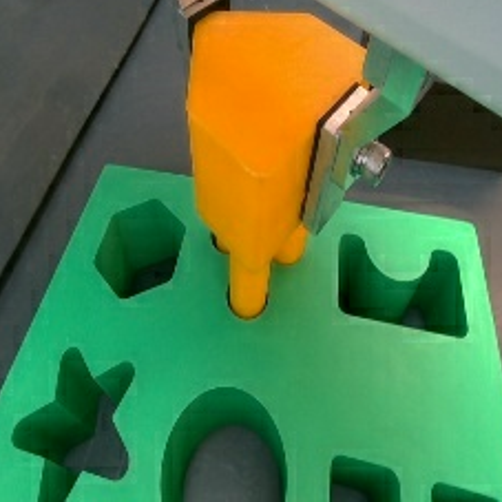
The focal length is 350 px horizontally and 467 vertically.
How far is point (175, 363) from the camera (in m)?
0.165
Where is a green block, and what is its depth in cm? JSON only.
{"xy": [372, 363], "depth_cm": 15.9}
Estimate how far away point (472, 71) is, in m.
0.063
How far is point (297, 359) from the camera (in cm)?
16.2
